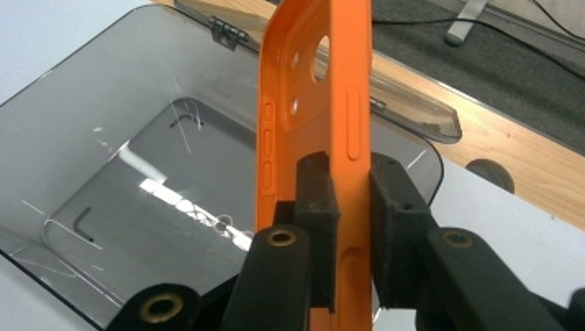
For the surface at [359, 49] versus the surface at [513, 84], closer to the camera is the surface at [359, 49].
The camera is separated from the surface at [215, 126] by 12.6 inches.
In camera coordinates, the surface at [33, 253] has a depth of 8.5 inches.
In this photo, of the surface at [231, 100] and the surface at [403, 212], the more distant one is the surface at [231, 100].
